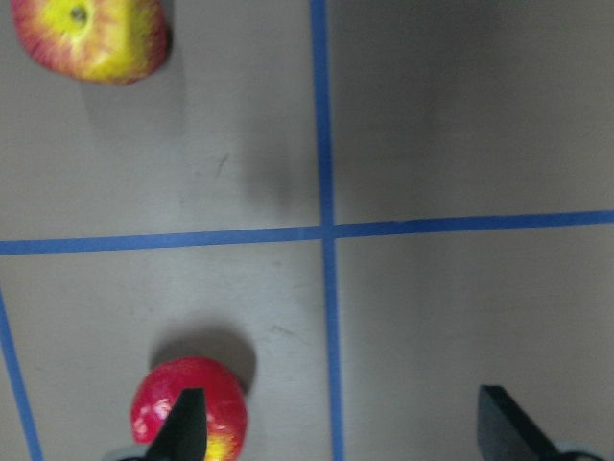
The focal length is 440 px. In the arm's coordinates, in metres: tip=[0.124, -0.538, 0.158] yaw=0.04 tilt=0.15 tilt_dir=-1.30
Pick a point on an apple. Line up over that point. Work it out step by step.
Apple: at (107, 42)
Where the gripper would land: (318, 255)
Error right in the picture ≈ -0.114 m
Error up in the picture ≈ 0.136 m
Picture right, in the arm's axes = (cos(yaw), sin(yaw)) = (cos(0.04), sin(0.04)) = (0.999, 0.040)
Picture up, in the arm's axes = (-sin(yaw), cos(yaw)) = (-0.040, 0.999)
Move = error right × picture right + error up × picture up = -0.114 × (0.999, 0.040) + 0.136 × (-0.040, 0.999) = (-0.119, 0.131) m
New position = tip + move = (0.124, -0.538) + (-0.119, 0.131) = (0.005, -0.407) m
Length of the move = √((-0.119)² + 0.131²) = 0.177 m
Already lined up (within 0.02 m)? 0.177 ≥ 0.02, so no
